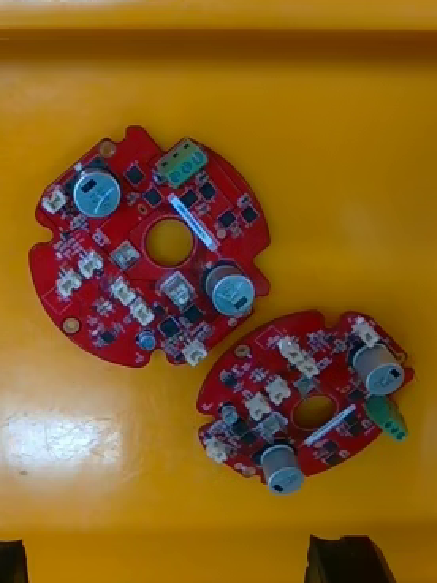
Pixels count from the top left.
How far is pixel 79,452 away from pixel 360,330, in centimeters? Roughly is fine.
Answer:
about 14 cm
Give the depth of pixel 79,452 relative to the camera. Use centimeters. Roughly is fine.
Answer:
about 28 cm
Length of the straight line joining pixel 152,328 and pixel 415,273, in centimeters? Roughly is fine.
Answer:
about 11 cm
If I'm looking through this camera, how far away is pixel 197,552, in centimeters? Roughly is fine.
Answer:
about 31 cm
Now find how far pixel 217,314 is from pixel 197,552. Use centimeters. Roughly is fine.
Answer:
about 14 cm
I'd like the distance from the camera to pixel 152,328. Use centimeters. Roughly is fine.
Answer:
about 25 cm
